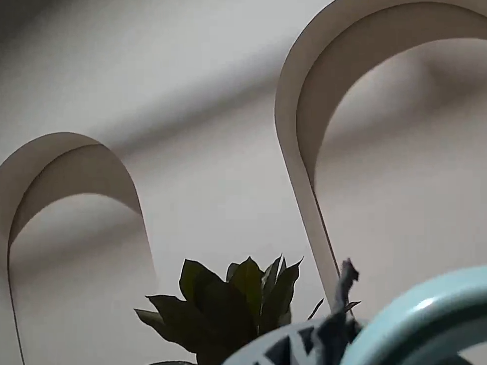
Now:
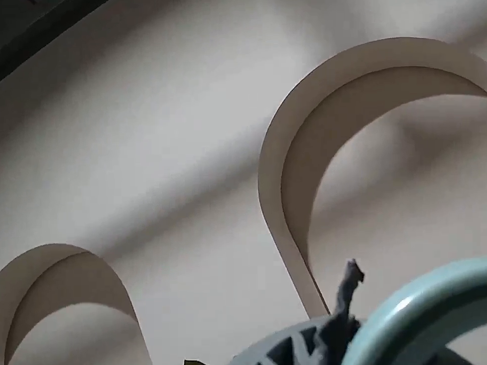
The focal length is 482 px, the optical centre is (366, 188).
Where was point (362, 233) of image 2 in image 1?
[371, 165]
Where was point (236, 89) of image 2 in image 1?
[265, 1]
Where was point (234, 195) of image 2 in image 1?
[250, 108]
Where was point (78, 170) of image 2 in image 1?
[98, 62]
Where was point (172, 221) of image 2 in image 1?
[187, 126]
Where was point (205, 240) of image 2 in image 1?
[217, 149]
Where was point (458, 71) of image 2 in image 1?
out of view
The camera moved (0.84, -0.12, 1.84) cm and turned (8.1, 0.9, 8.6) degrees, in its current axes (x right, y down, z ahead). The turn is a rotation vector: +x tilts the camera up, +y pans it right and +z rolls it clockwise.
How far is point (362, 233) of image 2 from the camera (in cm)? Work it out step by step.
Same point in image 1: (371, 165)
Lens distortion: small
With the camera's turn undone = (371, 165) rotated by (-8.1, -0.9, -8.6) degrees = (365, 233)
Disparity in x = 365 - 362 = 3 px, too small to triangulate
Depth by eye ≈ 162.5 cm
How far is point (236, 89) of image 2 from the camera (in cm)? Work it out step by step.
Same point in image 1: (265, 1)
Lens distortion: small
With the camera's turn undone = (265, 1) rotated by (-8.1, -0.9, -8.6) degrees = (240, 92)
Disparity in x = 240 - 236 = 4 px, too small to triangulate
Depth by eye ≈ 165.5 cm
